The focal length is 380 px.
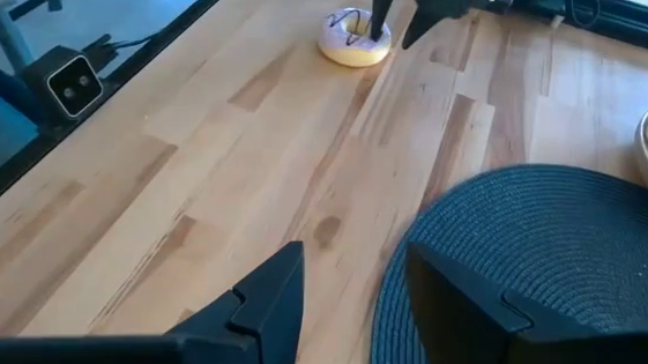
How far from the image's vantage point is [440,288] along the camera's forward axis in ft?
0.264

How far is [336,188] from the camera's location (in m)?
0.337

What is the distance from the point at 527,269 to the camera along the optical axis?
1.004 ft

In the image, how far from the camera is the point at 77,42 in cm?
41.8

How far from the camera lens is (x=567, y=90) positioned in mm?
440

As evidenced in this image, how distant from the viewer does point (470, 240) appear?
0.317 meters

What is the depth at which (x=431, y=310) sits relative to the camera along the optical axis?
3.35 inches

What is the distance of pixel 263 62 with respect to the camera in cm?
42.3

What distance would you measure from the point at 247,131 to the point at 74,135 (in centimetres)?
15.7

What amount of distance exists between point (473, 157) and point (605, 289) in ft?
0.512

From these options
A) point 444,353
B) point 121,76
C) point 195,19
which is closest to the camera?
point 444,353

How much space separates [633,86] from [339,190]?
1.325ft

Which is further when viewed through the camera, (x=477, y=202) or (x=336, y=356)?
(x=477, y=202)

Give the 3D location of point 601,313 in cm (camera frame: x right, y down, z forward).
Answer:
(21.9, 10.4, 29.0)

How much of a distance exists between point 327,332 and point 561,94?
15.15 inches

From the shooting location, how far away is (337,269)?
11.59 inches

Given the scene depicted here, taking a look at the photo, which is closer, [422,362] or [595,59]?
[422,362]

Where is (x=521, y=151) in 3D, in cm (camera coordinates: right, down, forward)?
(20.1, -3.0, 38.0)

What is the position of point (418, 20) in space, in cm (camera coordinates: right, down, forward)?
(9.9, -17.0, 39.7)

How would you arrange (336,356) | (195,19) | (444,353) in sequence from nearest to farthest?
(444,353)
(336,356)
(195,19)

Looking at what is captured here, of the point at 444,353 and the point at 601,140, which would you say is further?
the point at 601,140

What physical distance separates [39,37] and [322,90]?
320 mm

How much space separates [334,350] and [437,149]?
0.706ft
